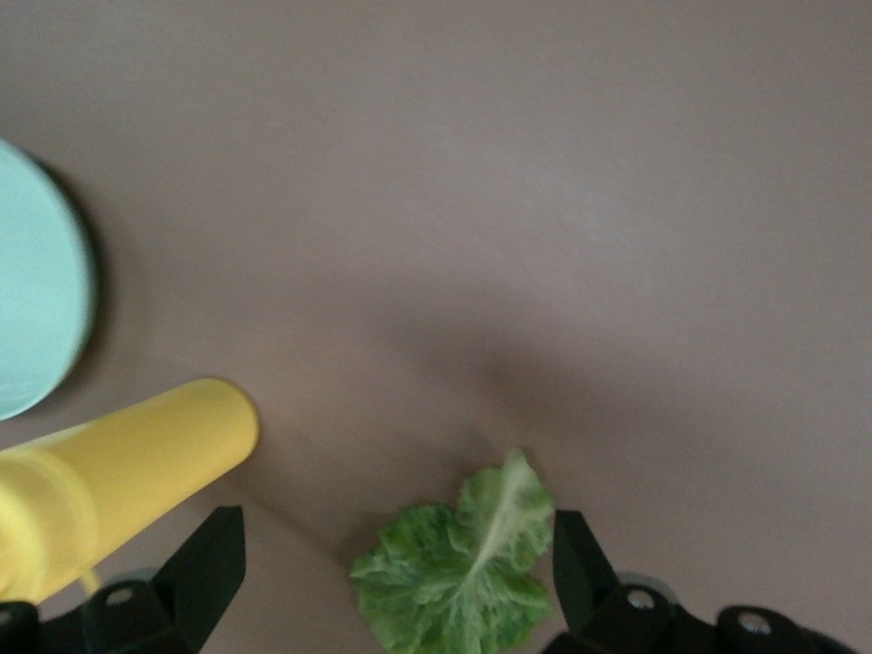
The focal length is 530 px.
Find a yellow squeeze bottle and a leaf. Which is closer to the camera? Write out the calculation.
Yellow squeeze bottle: pixel (83, 487), depth ≈ 21.8 cm
Leaf: pixel (446, 586), depth ≈ 32.6 cm
Depths: 21.8 < 32.6
Closer: yellow squeeze bottle
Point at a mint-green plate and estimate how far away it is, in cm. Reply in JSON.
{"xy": [47, 265], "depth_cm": 36.2}
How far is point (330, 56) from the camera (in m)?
0.315
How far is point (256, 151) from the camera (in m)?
0.330
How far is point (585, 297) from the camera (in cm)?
30.5
